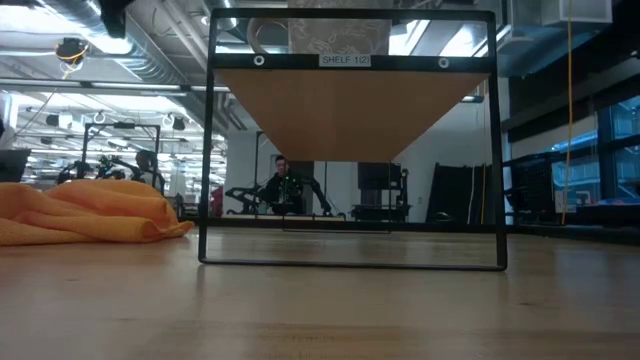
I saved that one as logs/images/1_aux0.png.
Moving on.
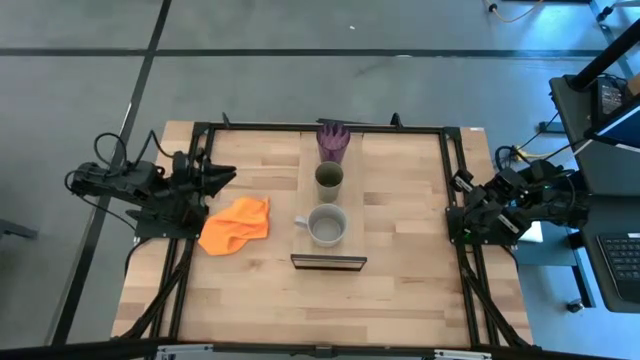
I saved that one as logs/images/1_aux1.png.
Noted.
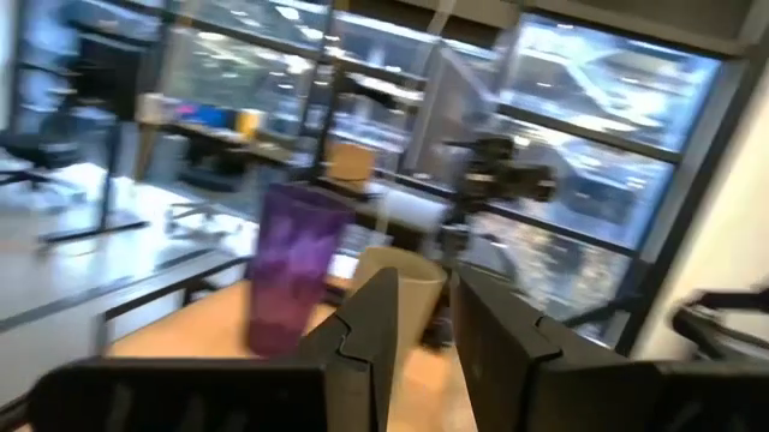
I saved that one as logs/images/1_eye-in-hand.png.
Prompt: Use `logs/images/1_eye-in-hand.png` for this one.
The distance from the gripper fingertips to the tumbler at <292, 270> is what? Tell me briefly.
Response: The Euclidean distance from the gripper fingertips to the tumbler at <292, 270> is 0.26 m.

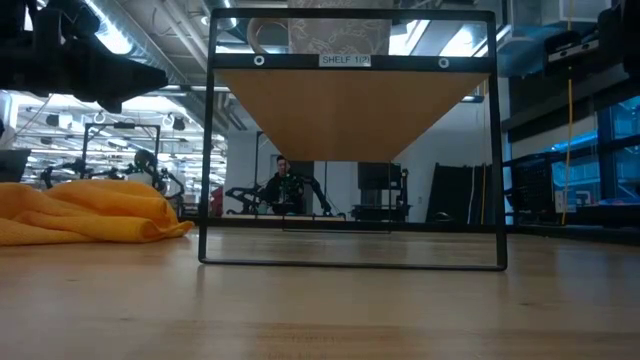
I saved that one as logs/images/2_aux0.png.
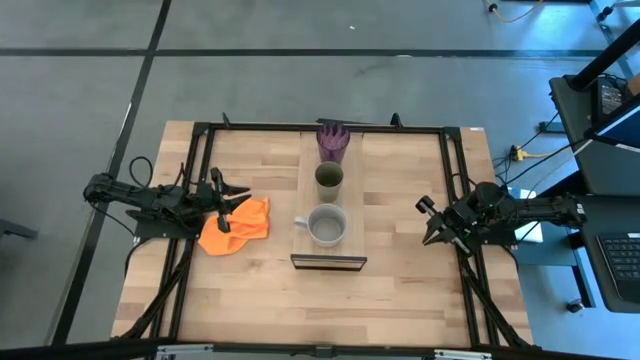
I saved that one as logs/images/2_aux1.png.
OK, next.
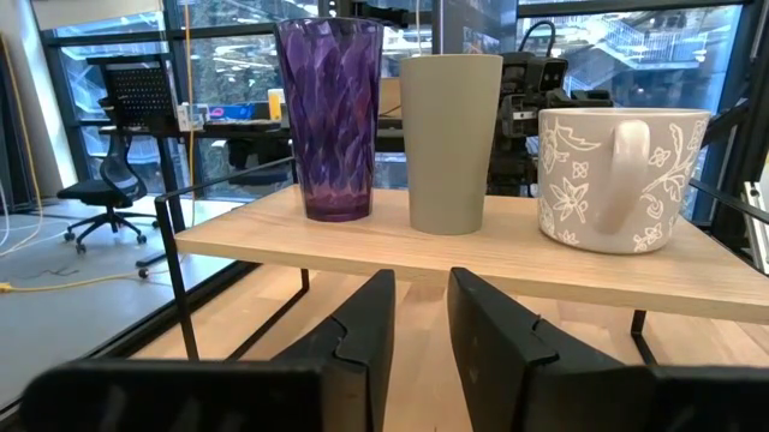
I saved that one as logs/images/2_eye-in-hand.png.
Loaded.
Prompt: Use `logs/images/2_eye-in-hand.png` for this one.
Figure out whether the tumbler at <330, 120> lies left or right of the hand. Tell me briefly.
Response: To bring the tool in line with the tumbler at <330, 120>, nudge it left.

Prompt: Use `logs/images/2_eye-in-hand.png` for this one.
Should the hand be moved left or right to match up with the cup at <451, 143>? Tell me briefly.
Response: To center on the cup at <451, 143>, the arm must translate right.

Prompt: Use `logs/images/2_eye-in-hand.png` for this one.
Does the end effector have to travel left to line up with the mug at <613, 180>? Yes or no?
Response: no

